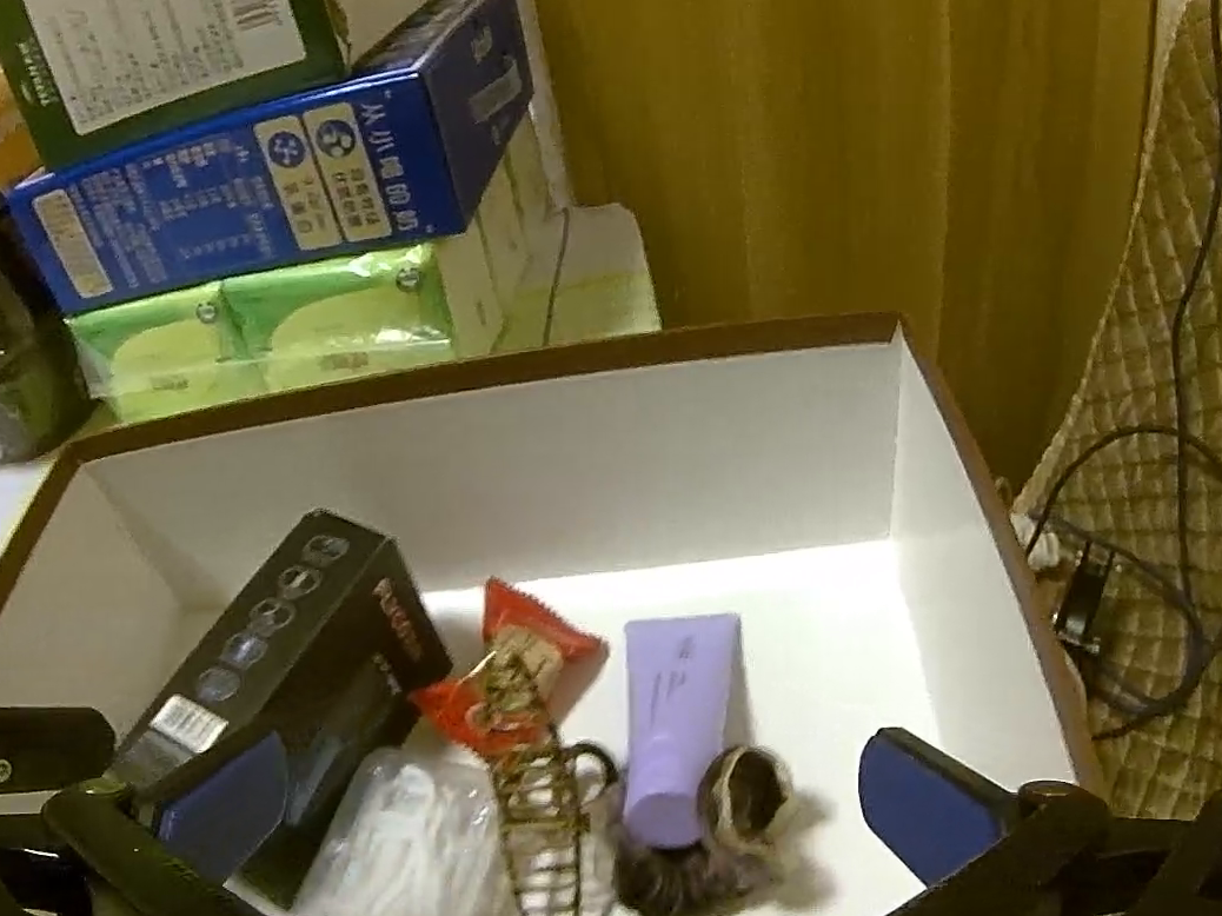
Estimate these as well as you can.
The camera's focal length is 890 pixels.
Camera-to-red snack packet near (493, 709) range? About 32.0 centimeters.
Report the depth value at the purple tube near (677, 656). That's 32.3 centimeters.
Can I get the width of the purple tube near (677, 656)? The purple tube near (677, 656): about 3.2 centimeters.
